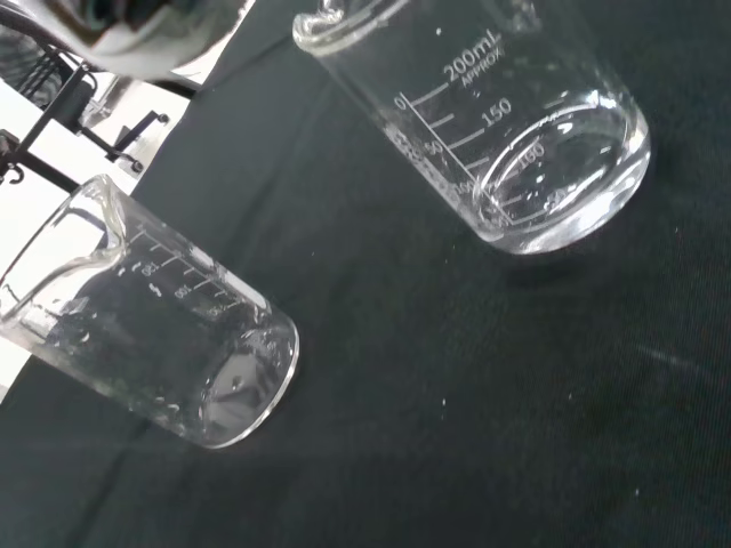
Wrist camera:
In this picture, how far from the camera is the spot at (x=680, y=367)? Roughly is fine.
around 17 cm
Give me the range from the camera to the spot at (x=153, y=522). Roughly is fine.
around 28 cm
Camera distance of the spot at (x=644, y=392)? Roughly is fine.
around 17 cm
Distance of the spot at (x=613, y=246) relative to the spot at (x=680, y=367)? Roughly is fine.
around 5 cm
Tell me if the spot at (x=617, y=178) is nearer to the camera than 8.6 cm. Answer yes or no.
no
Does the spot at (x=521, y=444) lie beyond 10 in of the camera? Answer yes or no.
no
